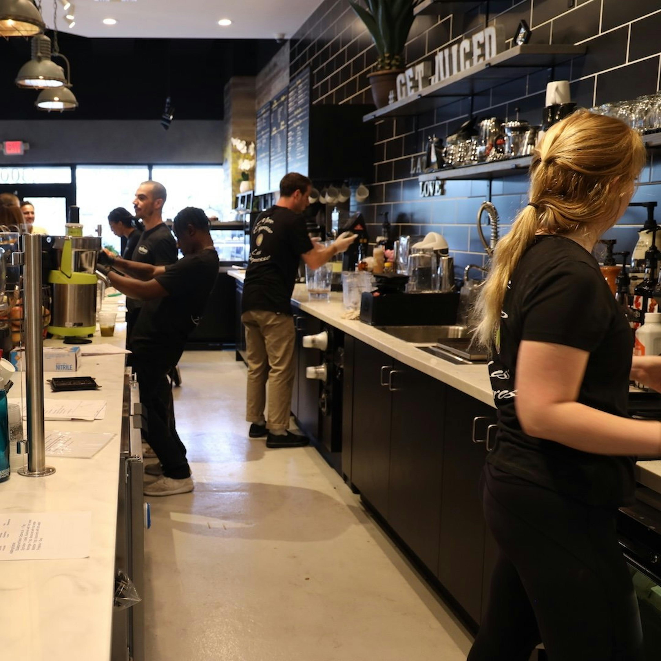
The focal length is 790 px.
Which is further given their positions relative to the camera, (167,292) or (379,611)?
(167,292)

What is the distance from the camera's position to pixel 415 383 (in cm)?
300

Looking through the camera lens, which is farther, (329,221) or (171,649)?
(329,221)

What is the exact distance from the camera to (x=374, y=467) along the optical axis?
11.8 feet

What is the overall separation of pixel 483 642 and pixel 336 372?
8.51ft

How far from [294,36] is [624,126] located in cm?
734

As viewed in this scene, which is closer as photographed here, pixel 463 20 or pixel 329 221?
pixel 463 20

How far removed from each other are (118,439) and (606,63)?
2.30 metres

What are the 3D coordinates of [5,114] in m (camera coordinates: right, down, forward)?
(-4.59, -3.05, 11.10)

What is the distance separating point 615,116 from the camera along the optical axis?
2559 mm

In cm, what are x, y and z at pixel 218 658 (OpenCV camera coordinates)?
(-37, 107, 256)

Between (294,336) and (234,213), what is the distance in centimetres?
574

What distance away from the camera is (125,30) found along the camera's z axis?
27.6 ft

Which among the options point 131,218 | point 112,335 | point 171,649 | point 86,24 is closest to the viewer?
point 171,649

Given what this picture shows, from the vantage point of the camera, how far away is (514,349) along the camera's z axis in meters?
1.55

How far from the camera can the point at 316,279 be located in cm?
527

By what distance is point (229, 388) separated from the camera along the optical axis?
6.71 metres

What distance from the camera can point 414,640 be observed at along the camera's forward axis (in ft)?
8.85

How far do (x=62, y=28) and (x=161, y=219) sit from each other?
5502mm

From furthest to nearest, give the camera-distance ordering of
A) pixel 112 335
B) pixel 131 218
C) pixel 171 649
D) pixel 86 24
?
pixel 86 24 > pixel 131 218 > pixel 112 335 > pixel 171 649

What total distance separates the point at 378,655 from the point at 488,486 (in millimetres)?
1226

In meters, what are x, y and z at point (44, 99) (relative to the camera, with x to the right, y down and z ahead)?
(-2.41, -1.95, 6.62)

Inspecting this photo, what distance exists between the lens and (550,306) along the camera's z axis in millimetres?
1417
